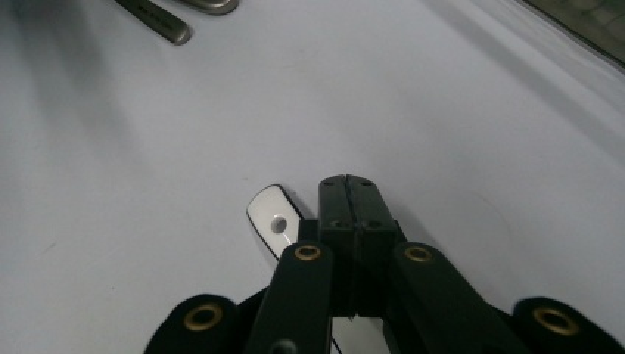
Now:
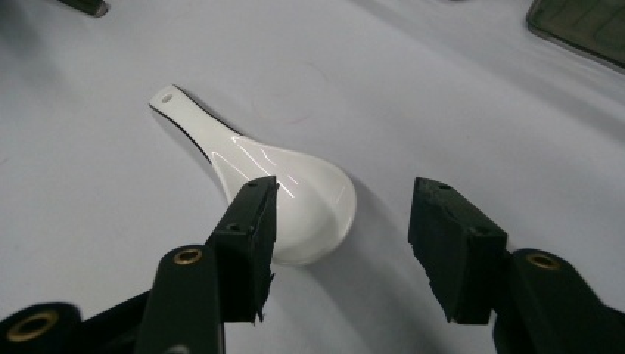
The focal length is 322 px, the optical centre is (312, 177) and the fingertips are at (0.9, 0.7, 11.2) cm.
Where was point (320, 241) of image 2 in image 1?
out of view
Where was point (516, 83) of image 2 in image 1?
out of view
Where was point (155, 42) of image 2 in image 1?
[253, 103]
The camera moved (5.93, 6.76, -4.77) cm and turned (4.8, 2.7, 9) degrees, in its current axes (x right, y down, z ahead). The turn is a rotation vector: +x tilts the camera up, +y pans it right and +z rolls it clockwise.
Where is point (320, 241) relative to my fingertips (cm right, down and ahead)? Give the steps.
Same point in image 1: out of view, so can't triangulate
Estimated depth: about 11.6 cm
Right of the camera = (x - centre x) * depth / focal length = (320 - 312) * 11.6 / 322 = 0.3 cm
Down from the camera = (y - centre y) * depth / focal length = (241 - 177) * 11.6 / 322 = 2.3 cm
Offset = (right, down, depth) - fingertips = (0.3, 2.3, 11.6) - (0.9, 0.7, 11.2) = (-0.6, 1.6, 0.4) cm
If I closed now, would that point be between the fingertips? maybe
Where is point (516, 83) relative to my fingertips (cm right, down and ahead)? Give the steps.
Same point in image 1: out of view, so can't triangulate
Estimated depth: about 13.7 cm
Right of the camera = (x - centre x) * depth / focal length = (516 - 312) * 13.7 / 322 = 8.7 cm
Down from the camera = (y - centre y) * depth / focal length = (83 - 177) * 13.7 / 322 = -4.0 cm
Offset = (right, down, depth) - fingertips = (8.7, -4.0, 13.7) - (0.9, 0.7, 11.2) = (7.8, -4.7, 2.5) cm
If I closed now, would that point be between the fingertips? no
